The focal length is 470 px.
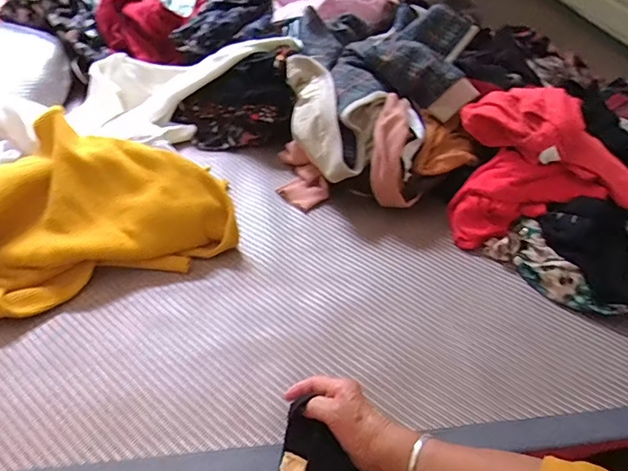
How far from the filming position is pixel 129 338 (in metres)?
0.63

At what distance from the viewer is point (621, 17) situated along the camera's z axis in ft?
3.63

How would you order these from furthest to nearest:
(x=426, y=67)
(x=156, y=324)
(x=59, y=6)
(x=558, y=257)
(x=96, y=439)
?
(x=59, y=6), (x=426, y=67), (x=558, y=257), (x=156, y=324), (x=96, y=439)

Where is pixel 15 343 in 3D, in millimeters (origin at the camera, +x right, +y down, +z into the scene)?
(-381, 138, 605)

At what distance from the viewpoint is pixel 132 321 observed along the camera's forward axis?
2.131ft

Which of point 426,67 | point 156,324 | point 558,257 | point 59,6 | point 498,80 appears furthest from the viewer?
point 59,6

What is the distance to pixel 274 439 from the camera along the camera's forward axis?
0.54 m

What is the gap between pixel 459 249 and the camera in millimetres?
794

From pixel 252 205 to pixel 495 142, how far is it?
42.8 cm

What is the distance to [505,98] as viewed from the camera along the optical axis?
2.512 ft

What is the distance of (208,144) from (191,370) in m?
0.51

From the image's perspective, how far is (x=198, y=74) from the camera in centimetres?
96.0

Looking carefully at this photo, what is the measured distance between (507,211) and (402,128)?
0.718ft

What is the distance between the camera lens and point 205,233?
0.73m

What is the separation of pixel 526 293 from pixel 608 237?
0.15 meters

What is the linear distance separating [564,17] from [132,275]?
4.475 feet

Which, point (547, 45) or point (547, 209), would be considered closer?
point (547, 209)

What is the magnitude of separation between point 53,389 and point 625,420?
0.69m

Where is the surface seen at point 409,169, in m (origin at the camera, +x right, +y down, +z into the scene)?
(0.164, -0.112, 0.811)

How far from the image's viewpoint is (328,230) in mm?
802

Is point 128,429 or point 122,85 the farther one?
point 122,85

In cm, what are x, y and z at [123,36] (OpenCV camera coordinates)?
(-40.2, -42.1, 100.2)

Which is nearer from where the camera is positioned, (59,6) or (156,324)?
(156,324)
